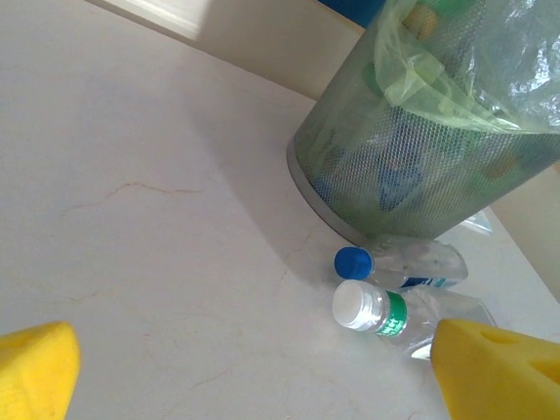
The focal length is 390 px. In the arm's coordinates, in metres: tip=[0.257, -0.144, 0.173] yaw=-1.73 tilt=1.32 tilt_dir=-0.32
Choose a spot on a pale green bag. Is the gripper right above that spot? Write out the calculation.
Pale green bag: pixel (482, 72)
Where the gripper would land: below the picture
Gap right in the picture ≈ 0.161 m
Gap up in the picture ≈ 0.219 m
Picture right, in the arm's axes = (cos(yaw), sin(yaw)) = (cos(-1.73), sin(-1.73)) = (-0.159, -0.987)
Picture up, in the arm's axes = (-sin(yaw), cos(yaw)) = (0.987, -0.159)
Move = gap right * picture right + gap up * picture up = 0.161 * (-0.159, -0.987) + 0.219 * (0.987, -0.159) = (0.191, -0.194) m
Goal = tip + move = (0.257, -0.144) + (0.191, -0.194) = (0.448, -0.338) m
Length of the move = sqrt(0.191^2 + (-0.194)^2) = 0.272 m
Lined up (within 0.02 m)? 0.272 >= 0.02, so no
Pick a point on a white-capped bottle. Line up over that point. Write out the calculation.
White-capped bottle: pixel (394, 314)
Where the gripper would land: below the picture
Gap right in the picture ≈ 0.202 m
Gap up in the picture ≈ 0.123 m
Picture right, in the arm's axes = (cos(yaw), sin(yaw)) = (cos(-1.73), sin(-1.73)) = (-0.159, -0.987)
Picture up, in the arm's axes = (-sin(yaw), cos(yaw)) = (0.987, -0.159)
Move = gap right * picture right + gap up * picture up = 0.202 * (-0.159, -0.987) + 0.123 * (0.987, -0.159) = (0.089, -0.219) m
Goal = tip + move = (0.257, -0.144) + (0.089, -0.219) = (0.346, -0.363) m
Length of the move = sqrt(0.089^2 + (-0.219)^2) = 0.236 m
Already lined up (within 0.02 m)? 0.236 >= 0.02, so no
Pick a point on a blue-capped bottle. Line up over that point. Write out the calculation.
Blue-capped bottle: pixel (404, 266)
Where the gripper would land: below the picture
Gap right in the picture ≈ 0.229 m
Gap up in the picture ≈ 0.178 m
Picture right, in the arm's axes = (cos(yaw), sin(yaw)) = (cos(-1.73), sin(-1.73)) = (-0.159, -0.987)
Picture up, in the arm's axes = (-sin(yaw), cos(yaw)) = (0.987, -0.159)
Move = gap right * picture right + gap up * picture up = 0.229 * (-0.159, -0.987) + 0.178 * (0.987, -0.159) = (0.139, -0.254) m
Goal = tip + move = (0.257, -0.144) + (0.139, -0.254) = (0.396, -0.398) m
Length of the move = sqrt(0.139^2 + (-0.254)^2) = 0.290 m
Already lined up (within 0.02 m)? 0.290 >= 0.02, so no
